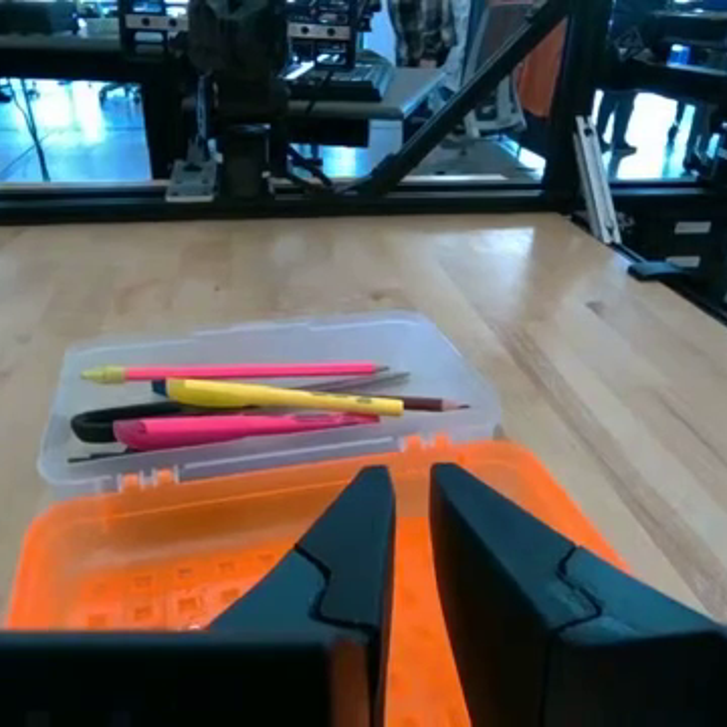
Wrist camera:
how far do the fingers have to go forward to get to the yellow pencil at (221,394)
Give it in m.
About 0.243 metres, forward only.
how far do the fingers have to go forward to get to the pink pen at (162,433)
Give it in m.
About 0.197 metres, forward only.
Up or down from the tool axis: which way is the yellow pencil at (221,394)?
It's down.
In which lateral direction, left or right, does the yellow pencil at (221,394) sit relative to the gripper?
For the yellow pencil at (221,394), it's left.
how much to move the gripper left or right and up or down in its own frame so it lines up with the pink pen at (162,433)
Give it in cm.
Move 10.1 centimetres to the left and 8.4 centimetres down.
